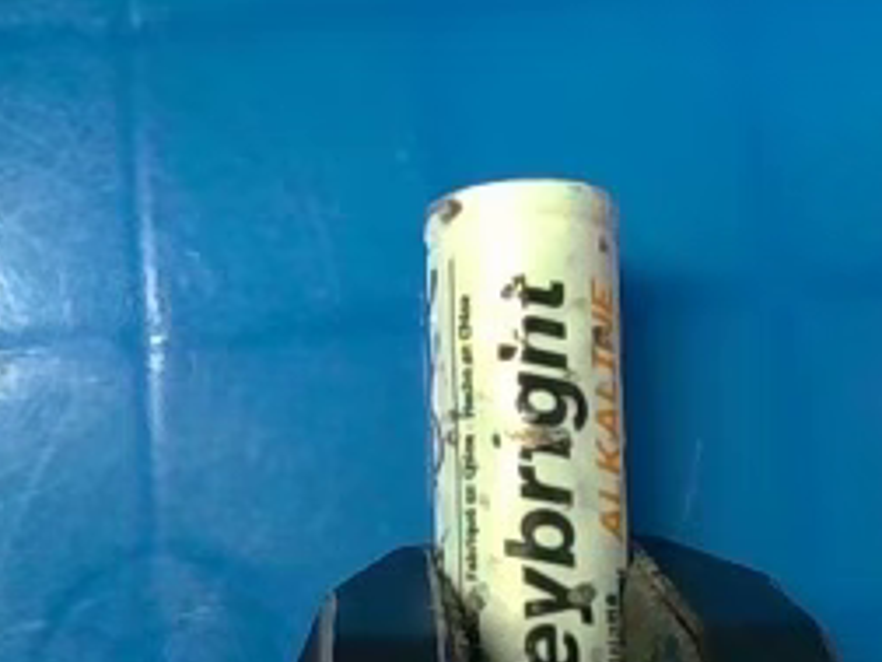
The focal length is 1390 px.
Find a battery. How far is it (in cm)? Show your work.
Location: (523, 267)
Opposite edges: (435, 534), (628, 528)
Size in the image = √((628 - 435)² + (534 - 528)²) = 193 px
True size ≈ 1.3 cm
Depth = focal length · true size / size in the image = 1390 · 1.3 / 193 = 9.4 cm
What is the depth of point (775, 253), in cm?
11.1
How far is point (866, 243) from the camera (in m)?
0.11
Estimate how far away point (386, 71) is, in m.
0.12
